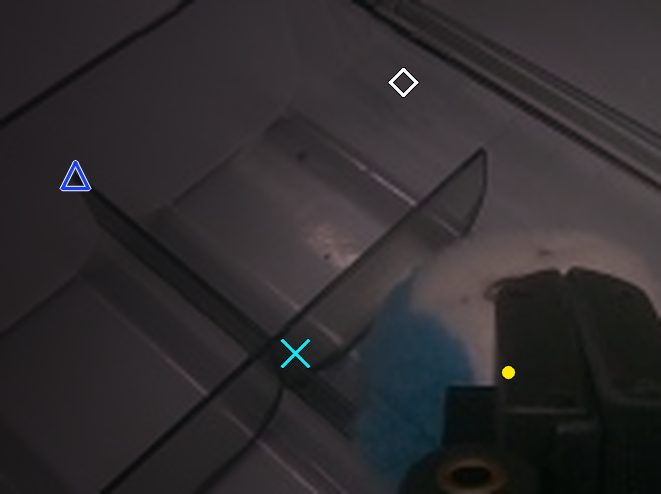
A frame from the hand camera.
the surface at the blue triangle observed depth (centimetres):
18.3
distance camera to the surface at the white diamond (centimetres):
18.7
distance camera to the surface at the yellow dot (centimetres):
8.2
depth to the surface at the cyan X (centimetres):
15.5
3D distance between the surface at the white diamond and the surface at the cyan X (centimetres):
6.8
